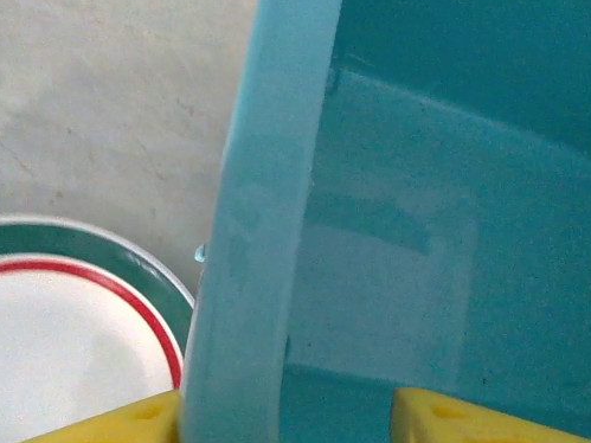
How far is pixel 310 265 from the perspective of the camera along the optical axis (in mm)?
253

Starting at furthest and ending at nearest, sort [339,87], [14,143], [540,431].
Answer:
[339,87], [14,143], [540,431]

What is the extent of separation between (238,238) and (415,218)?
21.1cm

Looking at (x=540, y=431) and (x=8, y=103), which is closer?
(x=540, y=431)

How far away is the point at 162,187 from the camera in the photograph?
9.70 inches

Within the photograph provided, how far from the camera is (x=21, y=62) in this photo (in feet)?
0.764

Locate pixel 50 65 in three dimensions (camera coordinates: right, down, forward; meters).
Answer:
(-0.125, -0.079, 0.237)

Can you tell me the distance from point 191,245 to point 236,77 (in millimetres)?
99

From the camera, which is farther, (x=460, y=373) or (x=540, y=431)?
(x=460, y=373)

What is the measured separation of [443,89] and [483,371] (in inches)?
6.56

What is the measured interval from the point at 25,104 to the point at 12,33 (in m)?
0.037

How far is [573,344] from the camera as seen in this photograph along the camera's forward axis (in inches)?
11.29

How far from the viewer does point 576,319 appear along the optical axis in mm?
289

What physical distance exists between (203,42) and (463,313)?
8.48 inches

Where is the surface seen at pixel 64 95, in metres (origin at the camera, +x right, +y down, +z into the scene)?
(-0.118, -0.064, 0.237)

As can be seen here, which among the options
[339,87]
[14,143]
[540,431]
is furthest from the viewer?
[339,87]

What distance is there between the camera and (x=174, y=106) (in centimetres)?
25.3

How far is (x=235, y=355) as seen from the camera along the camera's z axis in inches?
2.75

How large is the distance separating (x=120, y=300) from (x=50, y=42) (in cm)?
13.7

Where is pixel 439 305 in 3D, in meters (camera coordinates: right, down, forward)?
(0.084, 0.048, 0.268)

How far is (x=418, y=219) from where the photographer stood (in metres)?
0.269

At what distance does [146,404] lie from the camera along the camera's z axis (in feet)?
0.265
